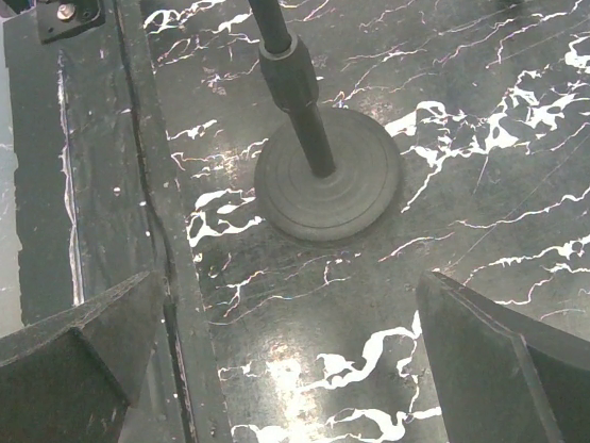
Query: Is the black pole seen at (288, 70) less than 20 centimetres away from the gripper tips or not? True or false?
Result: True
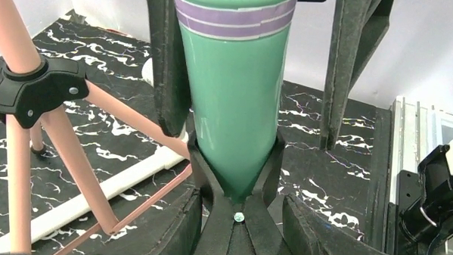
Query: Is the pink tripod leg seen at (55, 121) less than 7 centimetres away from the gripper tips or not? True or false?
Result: False
